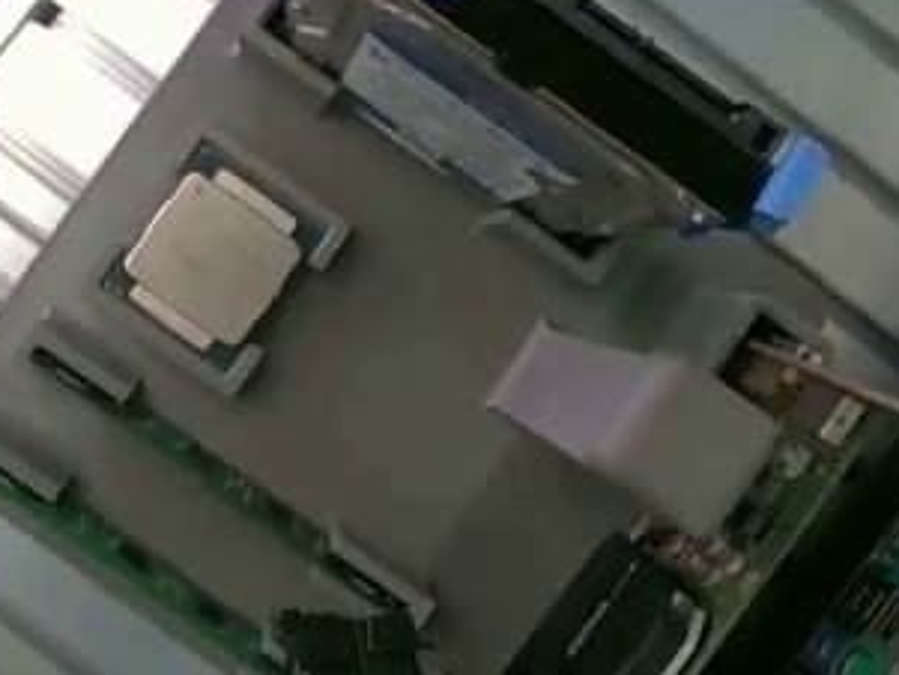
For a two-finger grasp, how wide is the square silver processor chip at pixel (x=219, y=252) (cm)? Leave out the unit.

4.3

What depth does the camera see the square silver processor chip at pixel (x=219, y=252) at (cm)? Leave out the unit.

35.7

